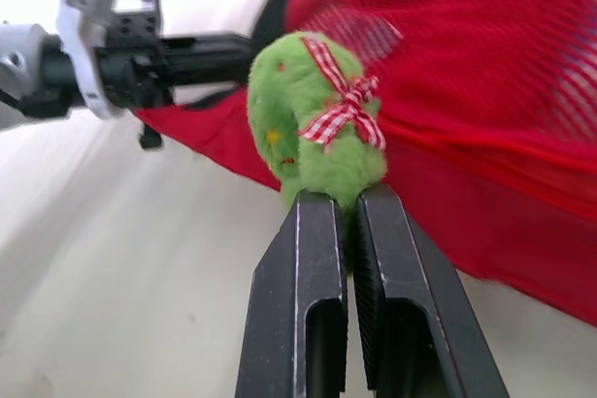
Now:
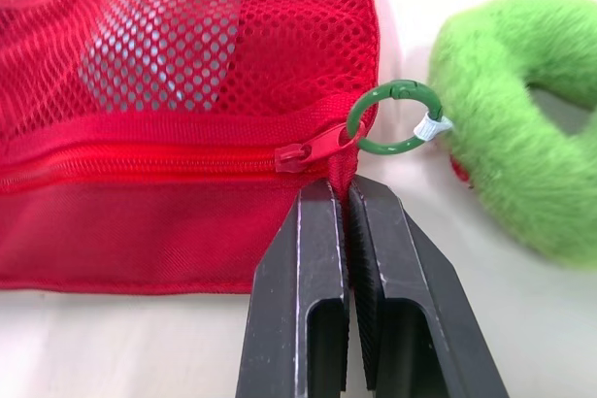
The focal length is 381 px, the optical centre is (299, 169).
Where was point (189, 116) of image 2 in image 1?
out of view
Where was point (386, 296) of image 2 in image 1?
on the gripper
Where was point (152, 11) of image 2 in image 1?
out of view
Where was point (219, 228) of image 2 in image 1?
out of view
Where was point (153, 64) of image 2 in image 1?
out of view
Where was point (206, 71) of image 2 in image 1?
out of view
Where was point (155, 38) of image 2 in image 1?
out of view
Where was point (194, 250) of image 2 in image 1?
out of view
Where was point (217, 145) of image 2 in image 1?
out of view
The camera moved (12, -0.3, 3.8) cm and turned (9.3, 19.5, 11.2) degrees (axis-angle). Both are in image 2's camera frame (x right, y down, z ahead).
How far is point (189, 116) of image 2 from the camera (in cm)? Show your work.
Same point in image 1: out of view, so can't triangulate
Depth by eye ≈ 11.6 cm
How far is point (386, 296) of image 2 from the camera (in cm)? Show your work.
Same point in image 1: it moves with the camera, so can't triangulate
Depth by eye ≈ 5.8 cm
